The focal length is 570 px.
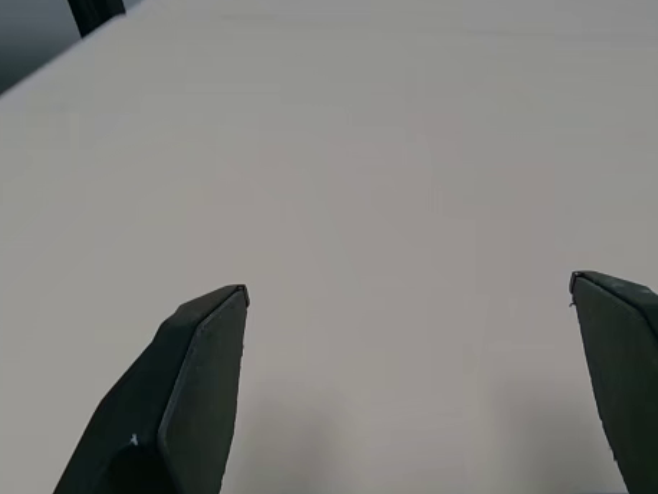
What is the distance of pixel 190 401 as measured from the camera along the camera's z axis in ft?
0.295

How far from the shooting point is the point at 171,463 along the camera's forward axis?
79 millimetres

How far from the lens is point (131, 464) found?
0.253ft

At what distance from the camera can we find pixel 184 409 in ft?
0.284
